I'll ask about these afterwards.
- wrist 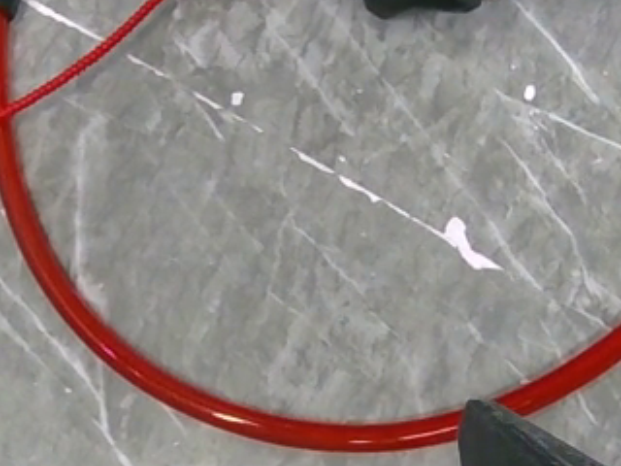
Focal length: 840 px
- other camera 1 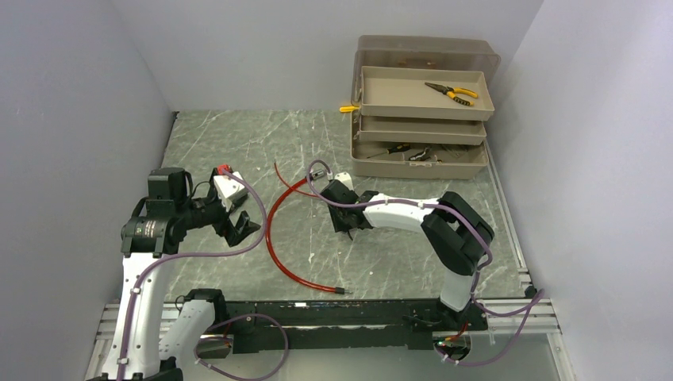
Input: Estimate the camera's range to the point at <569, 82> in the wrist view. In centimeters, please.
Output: ~42.5 cm
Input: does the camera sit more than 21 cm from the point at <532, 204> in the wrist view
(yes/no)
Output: yes
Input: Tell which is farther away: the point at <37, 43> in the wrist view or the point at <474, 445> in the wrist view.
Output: the point at <37, 43> in the wrist view
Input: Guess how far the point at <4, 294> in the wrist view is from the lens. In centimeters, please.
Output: ~39.7 cm
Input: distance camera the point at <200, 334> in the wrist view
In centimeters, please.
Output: ~39.1 cm
